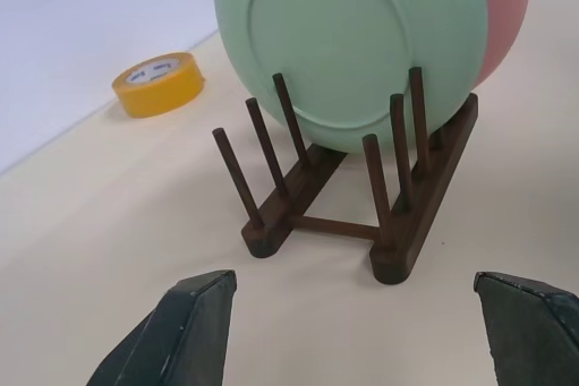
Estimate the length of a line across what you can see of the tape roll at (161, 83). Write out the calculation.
True size ≈ 10.3 cm
Opposite edges: (121, 102), (198, 67)
Size in pixels = √((198 − 121)² + (102 − 67)²) = 85 px
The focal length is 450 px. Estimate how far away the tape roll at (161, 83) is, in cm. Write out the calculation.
Distance = focal length × true size / size in pixels = 450 × 10.3 / 85 = 54.5 cm
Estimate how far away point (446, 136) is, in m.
0.33
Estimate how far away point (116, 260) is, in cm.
33.9
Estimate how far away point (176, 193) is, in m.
0.39
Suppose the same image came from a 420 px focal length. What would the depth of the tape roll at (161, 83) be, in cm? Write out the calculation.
Distance = focal length × true size / size in pixels = 420 × 10.3 / 85 = 50.9 cm
